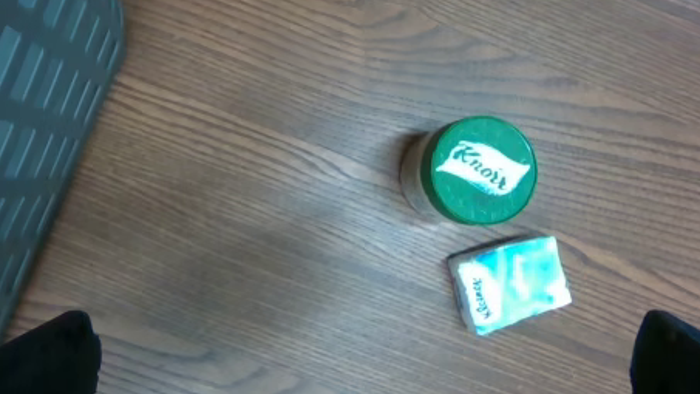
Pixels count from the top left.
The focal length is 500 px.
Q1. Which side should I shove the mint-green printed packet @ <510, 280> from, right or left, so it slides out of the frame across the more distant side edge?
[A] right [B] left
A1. A

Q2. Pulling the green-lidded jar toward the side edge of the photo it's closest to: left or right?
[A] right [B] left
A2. A

